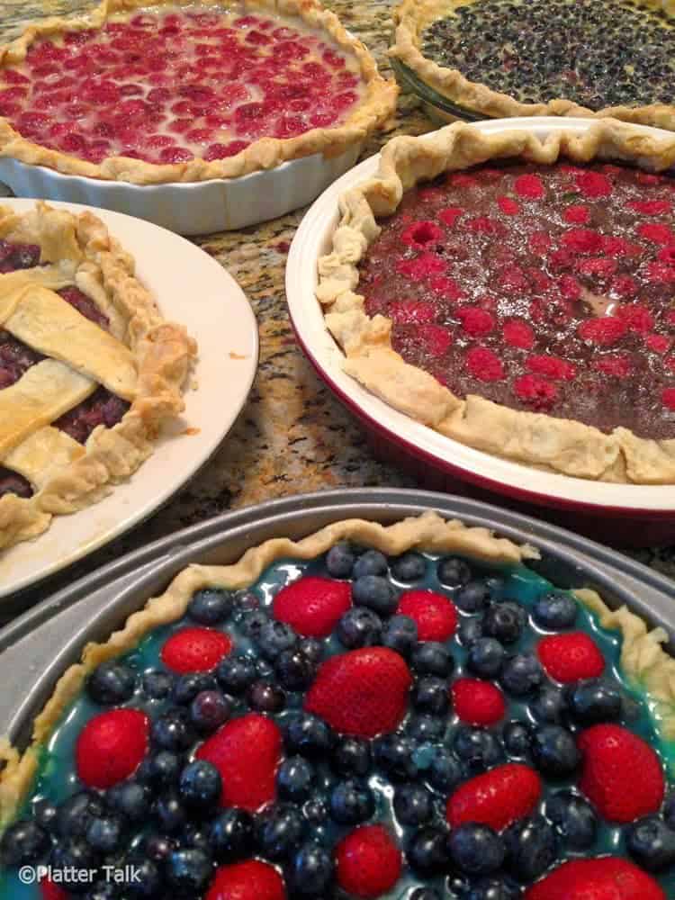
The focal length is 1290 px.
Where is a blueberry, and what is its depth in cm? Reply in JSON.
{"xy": [530, 847], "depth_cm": 35.5}
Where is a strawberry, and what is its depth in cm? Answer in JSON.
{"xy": [362, 691], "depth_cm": 37.9}
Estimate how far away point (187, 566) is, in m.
0.41
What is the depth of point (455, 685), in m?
0.40
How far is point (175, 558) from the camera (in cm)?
41.4
